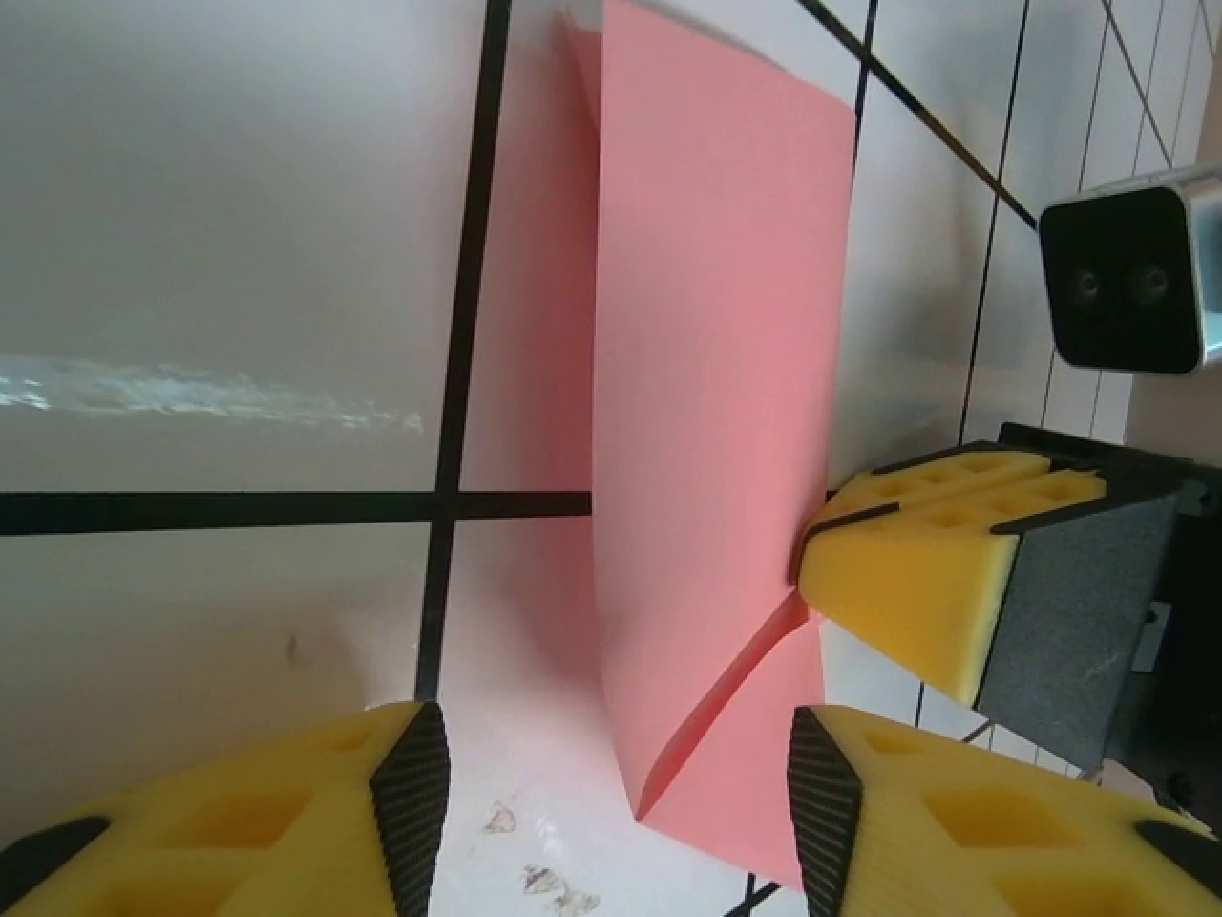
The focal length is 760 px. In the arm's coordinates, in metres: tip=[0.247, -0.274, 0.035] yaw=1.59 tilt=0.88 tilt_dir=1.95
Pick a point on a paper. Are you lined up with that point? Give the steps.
Paper: at (728, 153)
Where the gripper would land if it went straight down: (489, 676)
Offset right in the image ≈ 0.049 m
Offset up in the image ≈ 0.078 m
Image right, in the arm's axes = (cos(yaw), sin(yaw)) = (cos(1.59), sin(1.59)) = (-0.019, 1.000)
Image up, in the arm's axes = (-sin(yaw), cos(yaw)) = (-1.000, -0.019)
Move = offset right · image right + offset up · image up = 0.049 · (-0.019, 1.000) + 0.078 · (-1.000, -0.019) = (-0.079, 0.048) m
Goal = tip + move = (0.247, -0.274) + (-0.079, 0.048) = (0.168, -0.226) m
Distance to move = √((-0.079)² + 0.048²) = 0.092 m
Lined up (within 0.02 m)? 0.092 ≥ 0.02, so no
